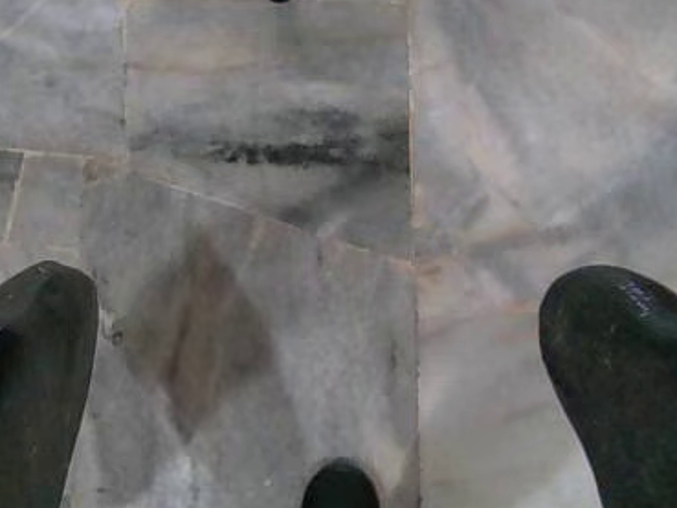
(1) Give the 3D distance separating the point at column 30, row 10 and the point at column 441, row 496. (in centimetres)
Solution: roughly 62.2 centimetres
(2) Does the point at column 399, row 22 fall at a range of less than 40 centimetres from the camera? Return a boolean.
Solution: false
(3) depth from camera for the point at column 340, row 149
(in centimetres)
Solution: roughly 71.3 centimetres
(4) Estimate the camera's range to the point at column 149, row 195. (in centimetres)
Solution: roughly 71.1 centimetres
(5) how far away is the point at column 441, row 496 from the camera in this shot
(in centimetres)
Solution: roughly 67.2 centimetres
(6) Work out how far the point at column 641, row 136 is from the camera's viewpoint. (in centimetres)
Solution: roughly 71.5 centimetres
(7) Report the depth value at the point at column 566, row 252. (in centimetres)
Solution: roughly 70.4 centimetres
